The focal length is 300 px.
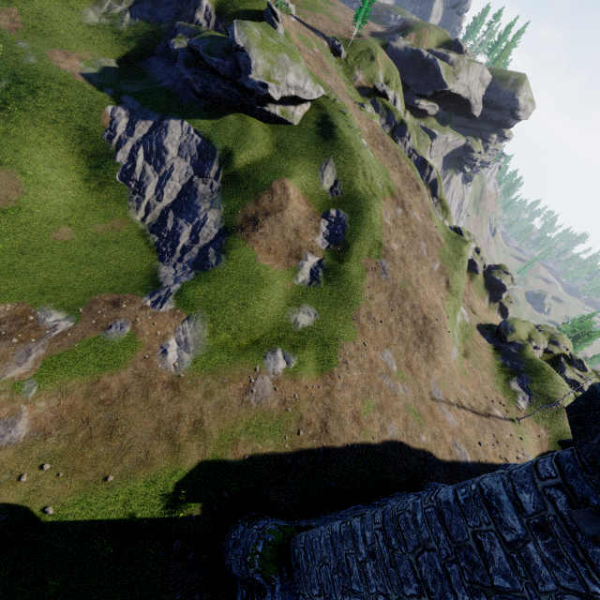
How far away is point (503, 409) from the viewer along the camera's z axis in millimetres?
29078

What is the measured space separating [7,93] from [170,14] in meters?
23.0

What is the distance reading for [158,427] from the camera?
16.1 metres

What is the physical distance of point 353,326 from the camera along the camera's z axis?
25797mm

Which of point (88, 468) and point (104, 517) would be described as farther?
point (88, 468)

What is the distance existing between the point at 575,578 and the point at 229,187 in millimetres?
33032

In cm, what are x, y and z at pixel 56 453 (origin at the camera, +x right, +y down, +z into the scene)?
(-1137, 716, 1402)

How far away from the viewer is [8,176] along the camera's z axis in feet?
83.7

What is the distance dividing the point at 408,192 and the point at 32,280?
40370mm

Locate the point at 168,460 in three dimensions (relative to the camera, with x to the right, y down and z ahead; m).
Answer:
(-6.66, 8.13, 15.17)

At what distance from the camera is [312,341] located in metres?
23.8

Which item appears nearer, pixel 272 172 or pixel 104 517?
pixel 104 517

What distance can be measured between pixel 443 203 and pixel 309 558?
179 ft

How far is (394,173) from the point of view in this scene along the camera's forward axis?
133 feet

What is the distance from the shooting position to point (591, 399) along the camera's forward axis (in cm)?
460

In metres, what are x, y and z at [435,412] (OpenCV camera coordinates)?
(10.73, 8.95, 23.77)

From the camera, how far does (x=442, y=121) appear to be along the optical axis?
72812 mm

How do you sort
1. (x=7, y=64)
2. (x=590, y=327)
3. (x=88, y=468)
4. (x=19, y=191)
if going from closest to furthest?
(x=88, y=468) → (x=19, y=191) → (x=7, y=64) → (x=590, y=327)

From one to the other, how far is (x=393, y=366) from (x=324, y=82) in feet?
129

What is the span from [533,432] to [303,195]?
3313 centimetres

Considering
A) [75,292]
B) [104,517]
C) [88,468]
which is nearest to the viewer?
[104,517]

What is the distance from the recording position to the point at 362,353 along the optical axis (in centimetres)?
2445

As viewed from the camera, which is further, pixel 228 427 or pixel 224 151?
pixel 224 151
